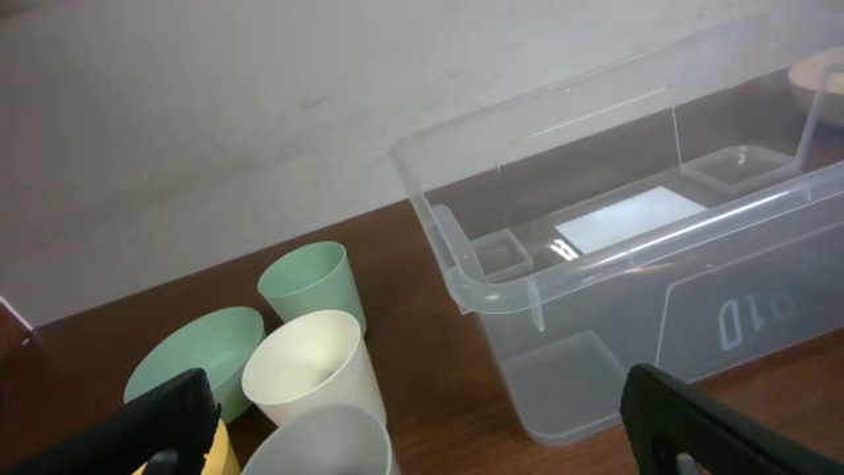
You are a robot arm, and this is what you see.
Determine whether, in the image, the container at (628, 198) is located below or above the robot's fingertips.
Above

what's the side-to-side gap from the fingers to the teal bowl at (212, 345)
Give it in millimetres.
205 mm left

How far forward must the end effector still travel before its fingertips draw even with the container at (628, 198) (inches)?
~13.9 in

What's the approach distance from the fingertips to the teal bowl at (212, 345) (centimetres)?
~25.5 cm

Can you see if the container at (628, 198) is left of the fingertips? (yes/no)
No

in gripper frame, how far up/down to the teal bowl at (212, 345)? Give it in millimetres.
203 mm down

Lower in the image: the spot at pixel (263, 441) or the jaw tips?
The spot at pixel (263, 441)

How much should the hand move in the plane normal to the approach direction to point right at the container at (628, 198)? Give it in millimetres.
217 mm right and 88 mm down

